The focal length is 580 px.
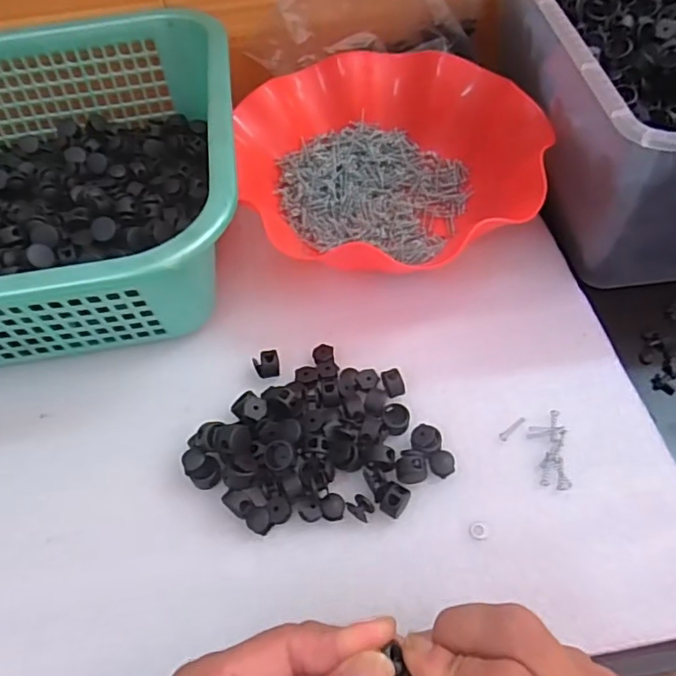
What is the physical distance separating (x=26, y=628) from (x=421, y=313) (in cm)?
29.0

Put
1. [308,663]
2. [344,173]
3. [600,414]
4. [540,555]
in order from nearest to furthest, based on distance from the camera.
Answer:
1. [308,663]
2. [540,555]
3. [600,414]
4. [344,173]

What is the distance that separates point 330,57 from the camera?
46.9cm

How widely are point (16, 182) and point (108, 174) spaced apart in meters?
0.071

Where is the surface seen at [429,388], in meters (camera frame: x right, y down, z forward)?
(0.056, 0.031, 0.356)

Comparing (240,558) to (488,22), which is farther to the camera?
(488,22)

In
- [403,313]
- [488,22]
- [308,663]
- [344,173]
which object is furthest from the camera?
[488,22]

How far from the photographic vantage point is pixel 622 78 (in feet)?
1.311

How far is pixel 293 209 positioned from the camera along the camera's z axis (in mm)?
433

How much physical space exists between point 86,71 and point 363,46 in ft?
0.761

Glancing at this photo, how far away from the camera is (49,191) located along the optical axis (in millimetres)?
423

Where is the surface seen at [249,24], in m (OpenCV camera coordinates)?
(-0.074, -0.261, 0.480)

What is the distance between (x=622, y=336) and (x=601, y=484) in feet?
0.381

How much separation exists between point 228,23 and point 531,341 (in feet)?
1.179

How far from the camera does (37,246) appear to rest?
360mm

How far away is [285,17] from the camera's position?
45.4 cm

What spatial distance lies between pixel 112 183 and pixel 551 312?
0.330 meters

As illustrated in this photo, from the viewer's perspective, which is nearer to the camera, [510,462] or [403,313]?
[510,462]

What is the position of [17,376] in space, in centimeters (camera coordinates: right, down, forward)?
(-20.7, 2.5, 37.2)

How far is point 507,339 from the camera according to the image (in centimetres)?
37.9

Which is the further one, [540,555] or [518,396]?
[518,396]

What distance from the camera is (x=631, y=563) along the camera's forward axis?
11.42 inches

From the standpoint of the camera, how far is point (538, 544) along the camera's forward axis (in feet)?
0.980
